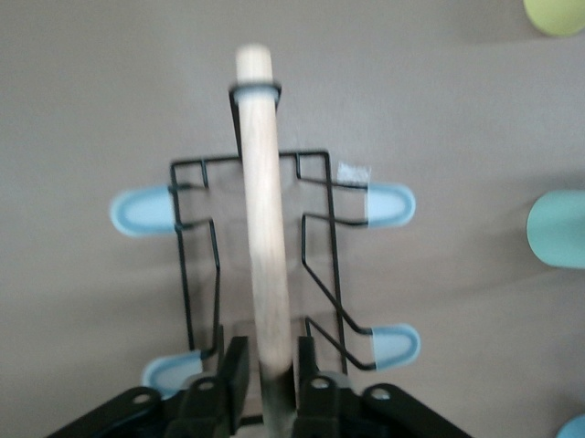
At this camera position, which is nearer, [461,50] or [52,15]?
[52,15]

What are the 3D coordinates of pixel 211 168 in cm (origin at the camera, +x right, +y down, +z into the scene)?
(-7.1, -4.6, 30.0)

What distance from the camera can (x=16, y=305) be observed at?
284 millimetres

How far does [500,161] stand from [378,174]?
0.121m

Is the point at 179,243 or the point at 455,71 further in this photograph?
the point at 455,71

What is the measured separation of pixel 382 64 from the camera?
1.034ft

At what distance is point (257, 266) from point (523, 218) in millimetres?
315

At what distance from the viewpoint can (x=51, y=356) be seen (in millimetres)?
289

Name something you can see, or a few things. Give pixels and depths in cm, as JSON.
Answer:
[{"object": "brown table", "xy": [456, 109], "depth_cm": 32.6}, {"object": "rod", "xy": [261, 228], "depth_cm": 12.7}]

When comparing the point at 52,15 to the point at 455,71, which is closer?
the point at 52,15

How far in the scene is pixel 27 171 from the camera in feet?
0.922

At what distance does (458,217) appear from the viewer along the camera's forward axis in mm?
330

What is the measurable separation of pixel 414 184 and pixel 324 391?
0.250 metres

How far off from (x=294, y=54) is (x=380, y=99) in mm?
85

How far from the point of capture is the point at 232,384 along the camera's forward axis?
12.4cm

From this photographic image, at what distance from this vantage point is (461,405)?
33.8 centimetres

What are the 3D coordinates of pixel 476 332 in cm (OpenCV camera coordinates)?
(17.4, 10.5, 33.7)

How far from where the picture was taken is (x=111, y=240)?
291 millimetres
